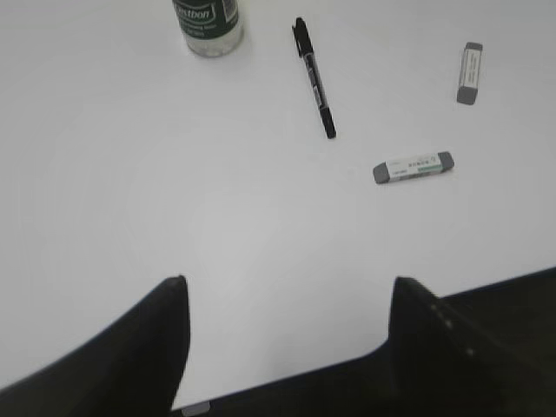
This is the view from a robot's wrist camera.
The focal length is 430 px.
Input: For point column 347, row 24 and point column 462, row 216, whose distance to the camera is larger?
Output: point column 347, row 24
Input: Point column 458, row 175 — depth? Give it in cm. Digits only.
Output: 36.1
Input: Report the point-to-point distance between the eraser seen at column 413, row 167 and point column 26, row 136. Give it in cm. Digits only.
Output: 34.8
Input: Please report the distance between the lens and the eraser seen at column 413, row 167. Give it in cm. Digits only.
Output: 35.5
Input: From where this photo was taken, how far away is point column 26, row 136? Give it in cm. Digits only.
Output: 39.7
